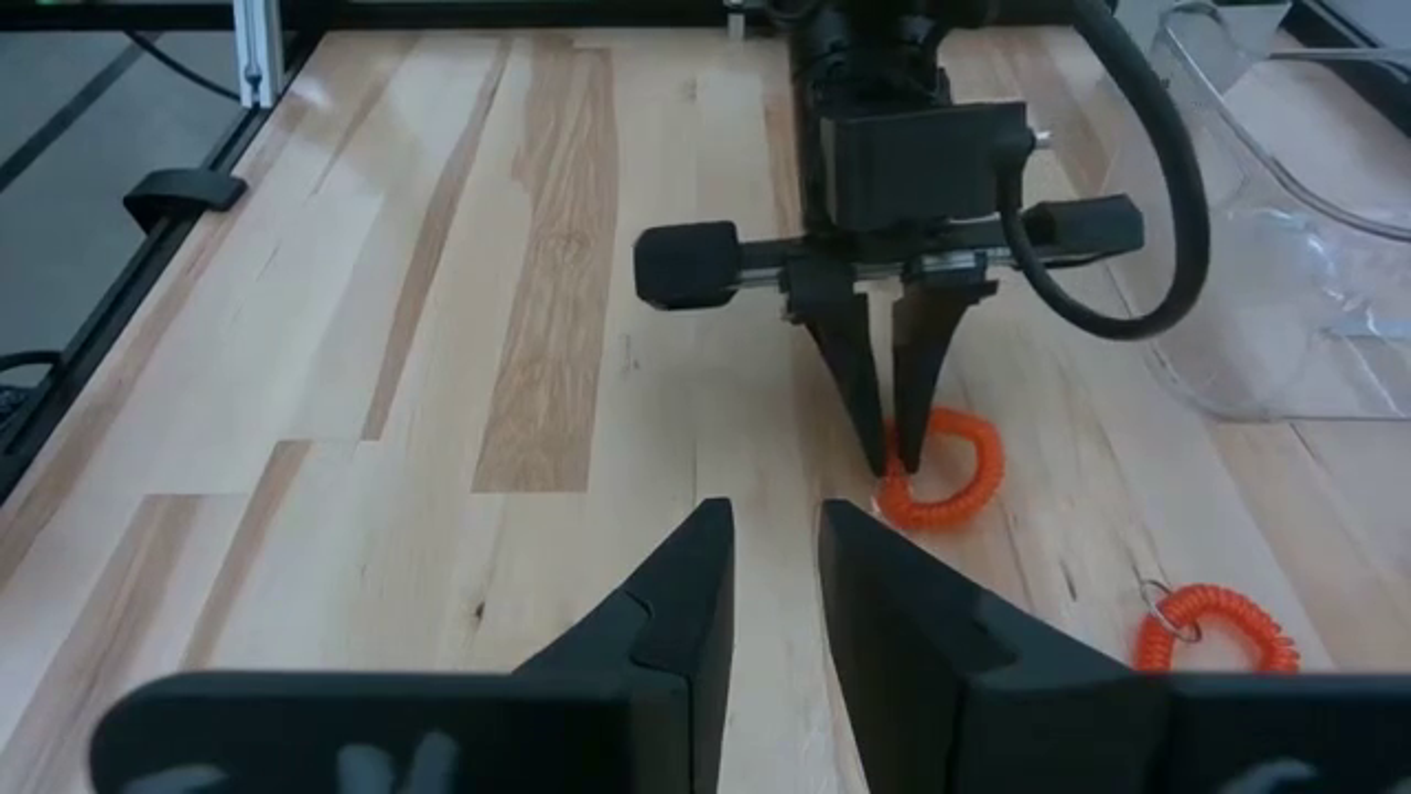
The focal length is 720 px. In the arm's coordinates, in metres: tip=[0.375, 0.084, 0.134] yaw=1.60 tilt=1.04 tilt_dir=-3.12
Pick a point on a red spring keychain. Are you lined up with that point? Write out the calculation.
Red spring keychain: pixel (1198, 603)
Going straight down, the gripper lands at: (734, 758)
Gap right in the picture ≈ 0.165 m
Gap up in the picture ≈ 0.049 m
Picture right, in the arm's axes = (cos(yaw), sin(yaw)) = (cos(1.60), sin(1.60)) = (-0.029, 1.000)
Picture up, in the arm's axes = (-sin(yaw), cos(yaw)) = (-1.000, -0.029)
Move = gap right × picture right + gap up × picture up = 0.165 × (-0.029, 1.000) + 0.049 × (-1.000, -0.029) = (-0.054, 0.164) m
Target = tip + move = (0.375, 0.084) + (-0.054, 0.164) = (0.321, 0.248) m
Length of the move = √((-0.054)² + 0.164²) = 0.173 m
Lined up (within 0.02 m)? 0.173 ≥ 0.02, so no
